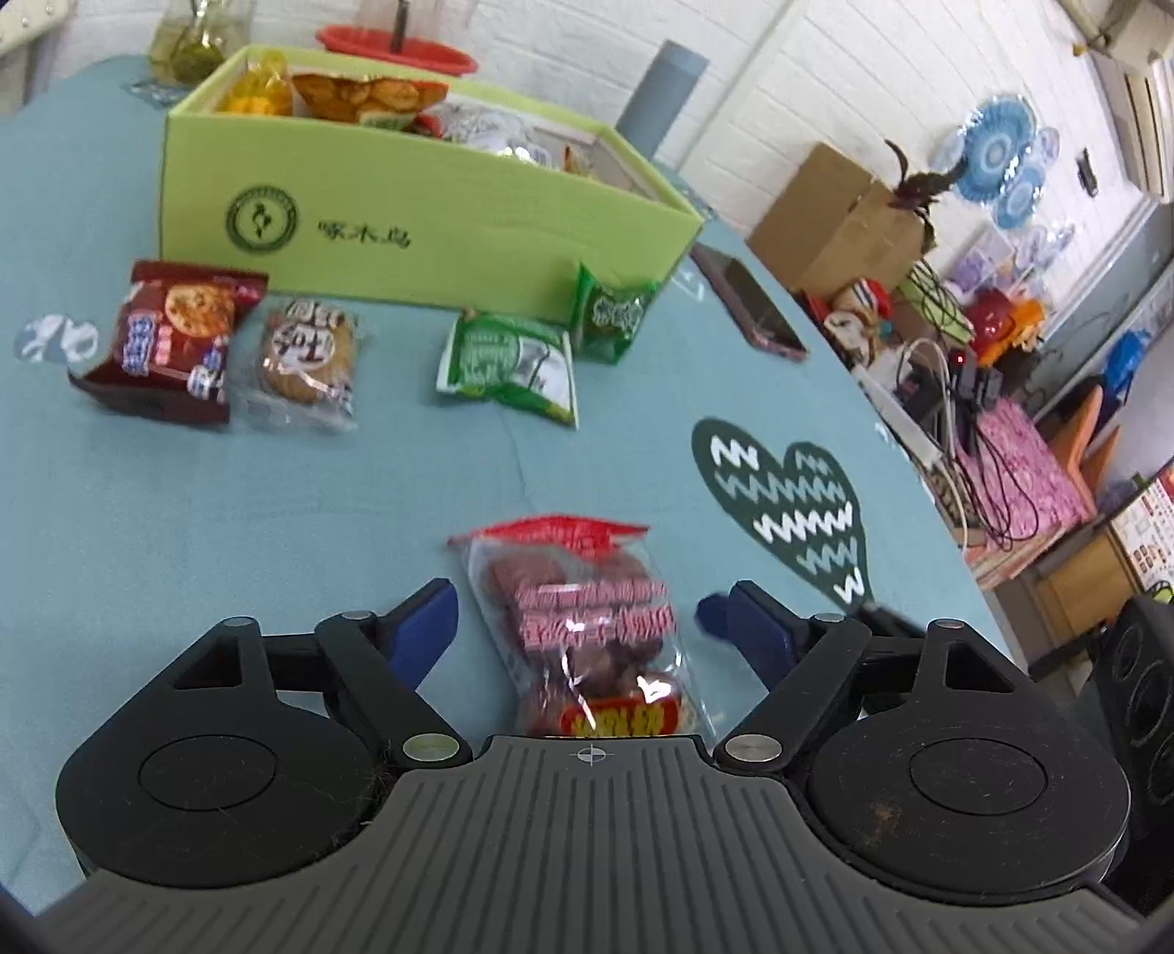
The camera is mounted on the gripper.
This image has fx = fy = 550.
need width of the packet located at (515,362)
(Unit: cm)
About 4.2 centimetres, judging by the image.
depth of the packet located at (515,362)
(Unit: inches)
The camera is 9.6 inches from the packet located at (515,362).
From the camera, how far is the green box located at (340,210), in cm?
21.0 centimetres, roughly.
